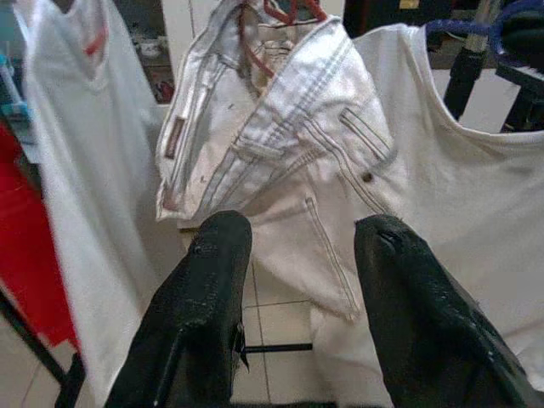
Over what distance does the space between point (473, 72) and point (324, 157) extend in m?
0.225

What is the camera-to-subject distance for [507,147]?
0.271 meters

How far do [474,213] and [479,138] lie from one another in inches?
2.81

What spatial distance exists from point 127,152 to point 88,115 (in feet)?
0.258

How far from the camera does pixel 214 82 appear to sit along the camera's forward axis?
431 millimetres

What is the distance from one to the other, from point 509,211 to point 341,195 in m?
0.145

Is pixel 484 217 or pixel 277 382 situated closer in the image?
pixel 484 217

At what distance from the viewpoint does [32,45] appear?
0.215 metres

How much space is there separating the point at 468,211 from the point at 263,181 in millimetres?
191

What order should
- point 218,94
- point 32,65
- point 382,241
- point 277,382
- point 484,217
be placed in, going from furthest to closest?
point 277,382, point 218,94, point 484,217, point 32,65, point 382,241

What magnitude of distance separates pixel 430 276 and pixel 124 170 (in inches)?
13.45

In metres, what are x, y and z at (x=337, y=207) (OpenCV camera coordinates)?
(0.057, 0.002, 0.319)

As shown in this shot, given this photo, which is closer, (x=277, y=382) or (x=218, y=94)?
(x=218, y=94)

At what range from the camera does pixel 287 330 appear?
0.906 m

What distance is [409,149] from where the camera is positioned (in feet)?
1.064

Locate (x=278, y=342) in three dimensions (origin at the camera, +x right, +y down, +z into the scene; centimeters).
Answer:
(0.6, 35.2, 88.6)

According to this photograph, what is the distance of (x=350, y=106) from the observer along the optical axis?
27.0 cm

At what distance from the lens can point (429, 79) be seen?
0.954ft

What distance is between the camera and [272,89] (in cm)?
26.7

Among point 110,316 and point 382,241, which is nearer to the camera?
point 382,241

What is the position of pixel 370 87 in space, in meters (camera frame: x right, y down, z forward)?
(0.074, -0.093, 0.269)

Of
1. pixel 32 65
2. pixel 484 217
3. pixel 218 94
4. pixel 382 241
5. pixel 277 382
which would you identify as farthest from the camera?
pixel 277 382

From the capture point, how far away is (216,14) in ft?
1.314
